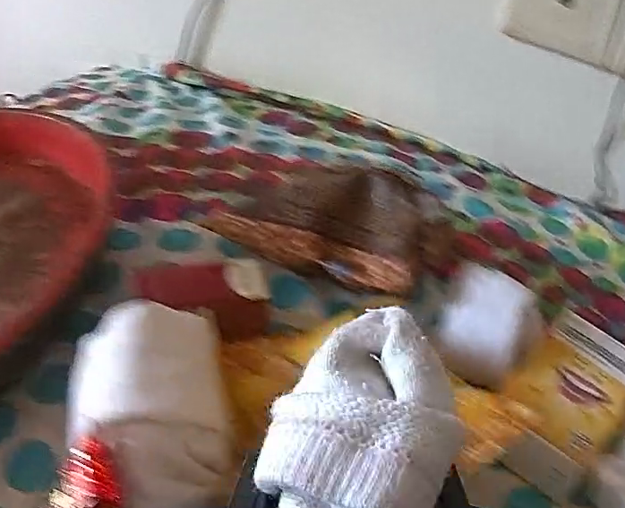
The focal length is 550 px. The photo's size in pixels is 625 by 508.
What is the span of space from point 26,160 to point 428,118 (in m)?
0.326

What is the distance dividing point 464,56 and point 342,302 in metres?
0.245

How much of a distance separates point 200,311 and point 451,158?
28.5cm

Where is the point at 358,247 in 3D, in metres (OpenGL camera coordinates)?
(0.022, 0.003, -0.264)

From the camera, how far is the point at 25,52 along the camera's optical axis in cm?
63.0

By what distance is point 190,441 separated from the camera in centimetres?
17.0

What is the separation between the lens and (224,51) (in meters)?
0.507

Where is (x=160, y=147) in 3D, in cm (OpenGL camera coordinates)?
(-11.6, 8.3, -40.6)

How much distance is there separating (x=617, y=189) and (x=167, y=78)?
1.405 feet

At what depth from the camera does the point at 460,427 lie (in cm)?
9.8

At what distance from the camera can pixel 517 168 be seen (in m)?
0.434

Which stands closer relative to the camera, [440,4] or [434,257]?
[434,257]

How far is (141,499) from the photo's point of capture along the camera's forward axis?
15.7 centimetres

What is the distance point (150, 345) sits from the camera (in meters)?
0.183

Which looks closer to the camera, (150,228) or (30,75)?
(150,228)

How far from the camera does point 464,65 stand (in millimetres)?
413

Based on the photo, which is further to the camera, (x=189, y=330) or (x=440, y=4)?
(x=440, y=4)

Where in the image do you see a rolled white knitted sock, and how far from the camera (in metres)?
(364, 435), 0.091 metres
